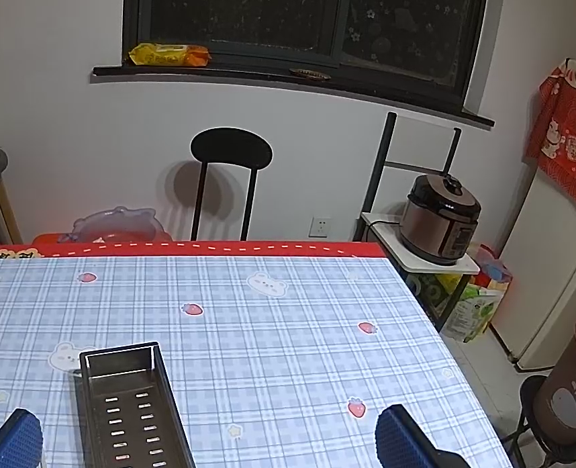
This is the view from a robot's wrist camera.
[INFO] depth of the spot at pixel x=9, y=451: 0.07 metres
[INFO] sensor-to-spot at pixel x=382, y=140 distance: 1.57 metres
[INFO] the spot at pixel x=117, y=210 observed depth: 1.39 metres
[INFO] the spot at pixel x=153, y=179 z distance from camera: 1.40 metres
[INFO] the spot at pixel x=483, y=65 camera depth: 1.57 metres
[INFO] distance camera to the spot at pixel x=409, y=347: 0.61 metres
